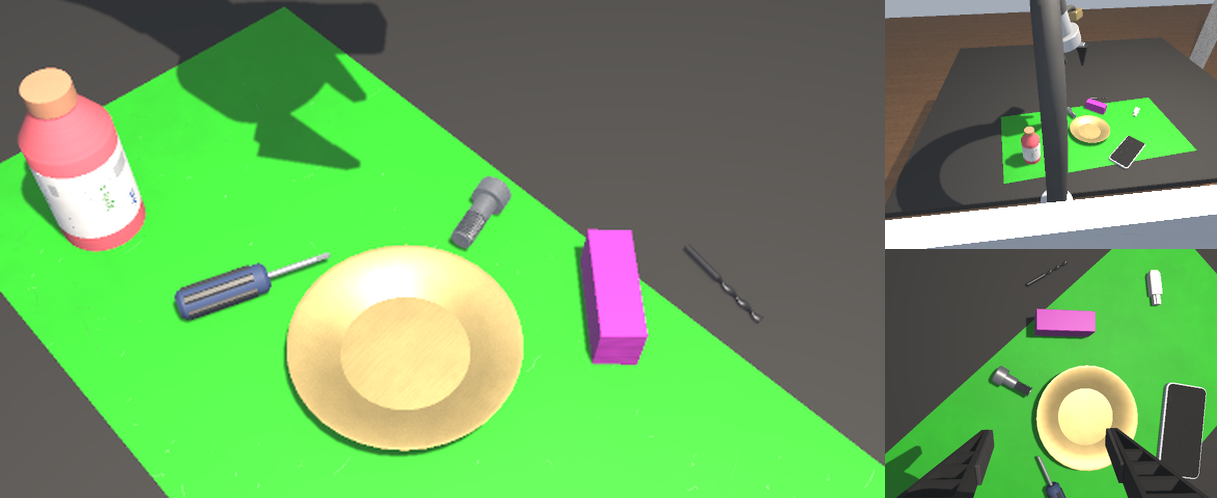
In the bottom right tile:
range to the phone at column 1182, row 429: 15 inches
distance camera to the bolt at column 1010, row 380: 14 inches
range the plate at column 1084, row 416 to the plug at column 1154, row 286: 9 inches
